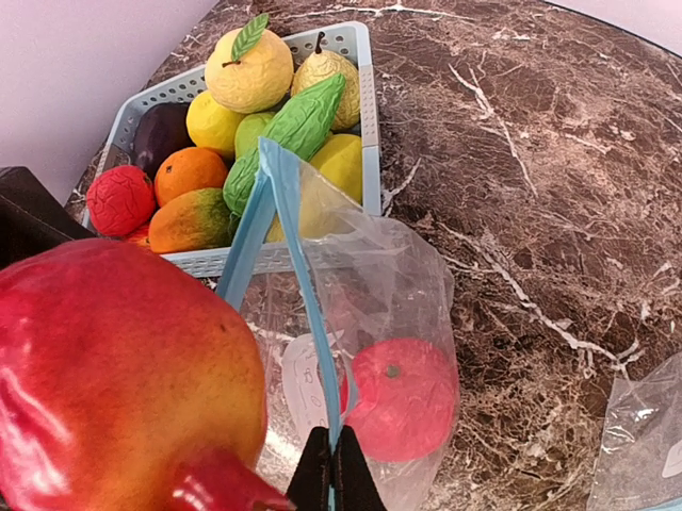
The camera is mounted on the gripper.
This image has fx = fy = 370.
### Is point (536, 73) less than 0.2 meters from the camera?
No.

### Is point (463, 402) less than 0.1 meters from the camera?
No.

### Is point (272, 56) less than 0.6 meters from the camera?
Yes.

### Is point (483, 163) less than 0.2 meters from the camera?
No.

### Is point (310, 480) less than 0.03 meters from the camera?
No.

### Is point (518, 292) less than 0.1 meters from the camera?
No.

### Calculate the distance from point (536, 73) to point (310, 480). [meters] Just the number.
0.390

### Distance of point (431, 58) from the lens, in meters? Just the number.
0.341

